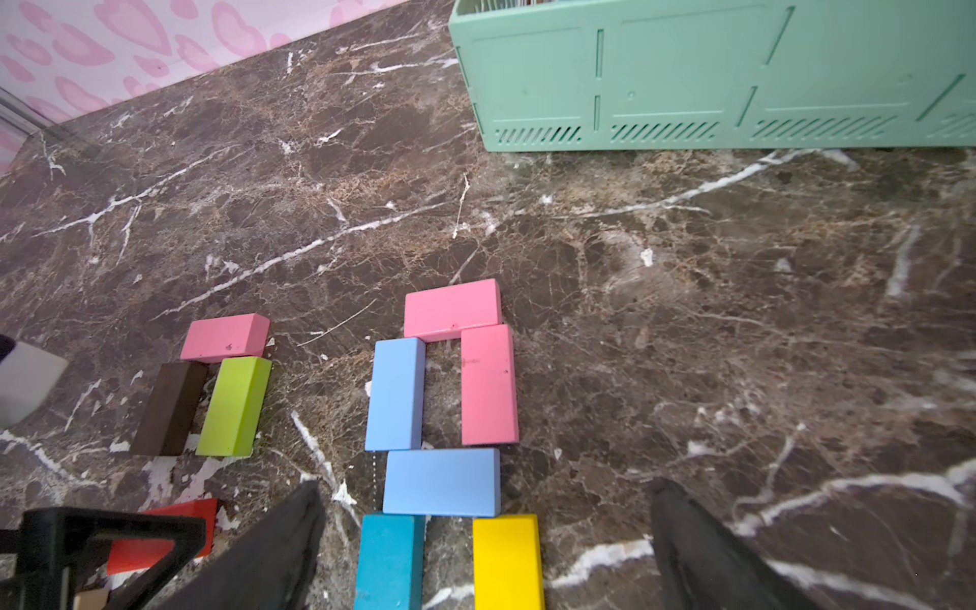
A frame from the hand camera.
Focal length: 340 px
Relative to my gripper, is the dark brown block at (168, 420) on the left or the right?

left

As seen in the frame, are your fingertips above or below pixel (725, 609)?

above

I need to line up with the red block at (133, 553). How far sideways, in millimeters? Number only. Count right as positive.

-215

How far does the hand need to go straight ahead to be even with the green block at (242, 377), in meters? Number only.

0.125

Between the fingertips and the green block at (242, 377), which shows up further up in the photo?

the green block at (242, 377)

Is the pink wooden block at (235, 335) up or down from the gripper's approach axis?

down

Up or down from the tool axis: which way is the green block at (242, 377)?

down

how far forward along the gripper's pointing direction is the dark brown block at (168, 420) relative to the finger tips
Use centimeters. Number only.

11.4

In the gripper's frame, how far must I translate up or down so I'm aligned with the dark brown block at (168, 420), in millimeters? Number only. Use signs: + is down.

84

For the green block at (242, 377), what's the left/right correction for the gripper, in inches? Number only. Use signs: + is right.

-6.6

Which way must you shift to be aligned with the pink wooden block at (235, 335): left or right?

left

